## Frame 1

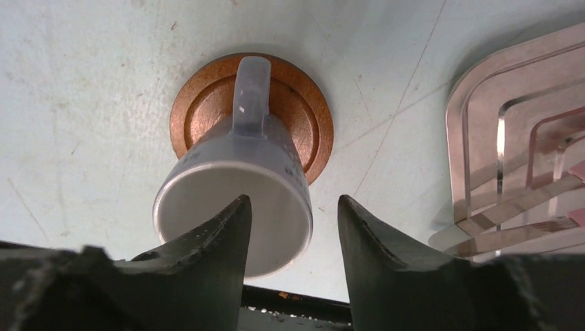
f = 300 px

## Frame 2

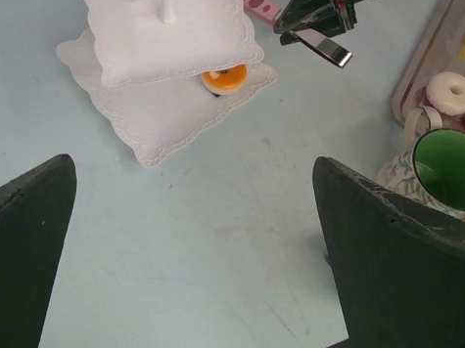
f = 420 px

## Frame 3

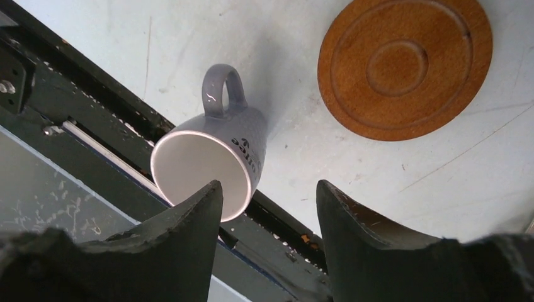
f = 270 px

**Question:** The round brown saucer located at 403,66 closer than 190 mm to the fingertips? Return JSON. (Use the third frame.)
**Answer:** {"value": true}

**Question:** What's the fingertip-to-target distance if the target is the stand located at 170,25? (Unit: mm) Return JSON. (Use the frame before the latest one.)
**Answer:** {"value_mm": 395}

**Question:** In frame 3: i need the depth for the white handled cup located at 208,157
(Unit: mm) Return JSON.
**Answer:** {"value_mm": 193}

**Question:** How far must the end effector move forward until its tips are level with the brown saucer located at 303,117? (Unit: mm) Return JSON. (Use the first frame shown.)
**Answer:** {"value_mm": 68}

